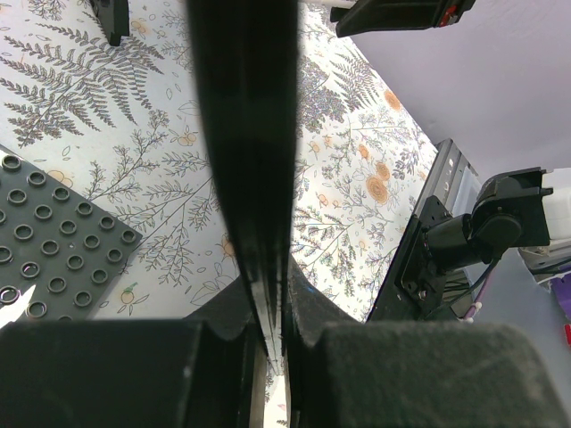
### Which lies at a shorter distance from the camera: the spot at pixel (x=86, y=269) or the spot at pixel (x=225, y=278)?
The spot at pixel (x=86, y=269).

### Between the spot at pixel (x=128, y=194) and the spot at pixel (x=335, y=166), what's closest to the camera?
The spot at pixel (x=128, y=194).

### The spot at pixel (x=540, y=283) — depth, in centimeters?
66.2 centimetres.

